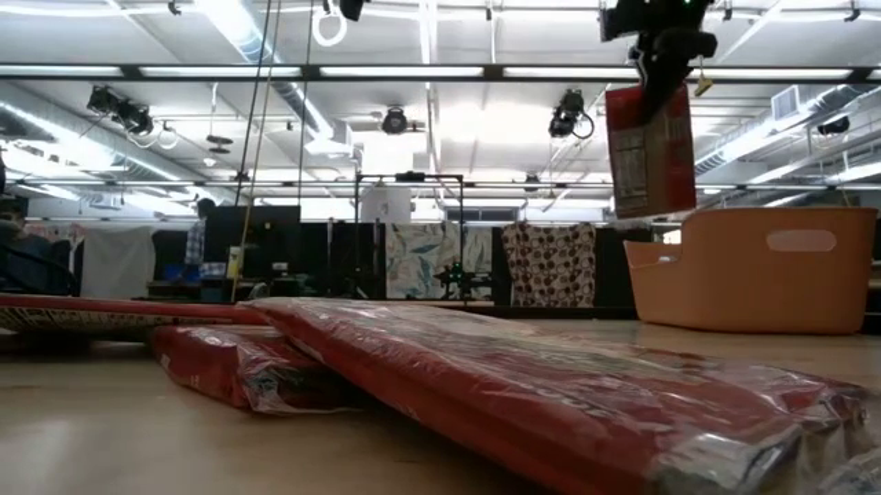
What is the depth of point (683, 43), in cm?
45.3
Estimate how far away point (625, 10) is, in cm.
49.8
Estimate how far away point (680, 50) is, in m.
0.456
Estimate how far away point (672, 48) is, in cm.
45.7
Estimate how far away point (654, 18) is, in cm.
50.6
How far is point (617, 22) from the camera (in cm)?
50.4
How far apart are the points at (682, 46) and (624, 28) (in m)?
0.088
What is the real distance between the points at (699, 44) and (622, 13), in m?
0.095
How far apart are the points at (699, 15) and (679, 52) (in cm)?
8.8
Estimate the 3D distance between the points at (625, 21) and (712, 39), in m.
0.095
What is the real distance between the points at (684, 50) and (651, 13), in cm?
8.4
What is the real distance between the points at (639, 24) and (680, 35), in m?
0.077
